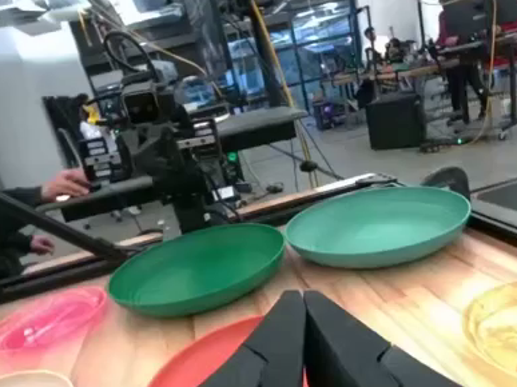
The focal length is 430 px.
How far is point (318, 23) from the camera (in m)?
4.88
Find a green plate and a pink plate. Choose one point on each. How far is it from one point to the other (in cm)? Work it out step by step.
Green plate: at (374, 228), depth ~ 63.9 cm
Pink plate: at (43, 323), depth ~ 59.5 cm
Gap in the image plane ~ 48.8 cm
Depth gap = 63.9 - 59.5 = 4.4 cm
Straight-line distance = sqrt(gap in the image plane**2 + depth gap**2) = sqrt(48.8**2 + 4.4**2) = 49.0 cm
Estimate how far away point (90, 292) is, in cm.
66.5
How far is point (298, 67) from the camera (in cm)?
491.8
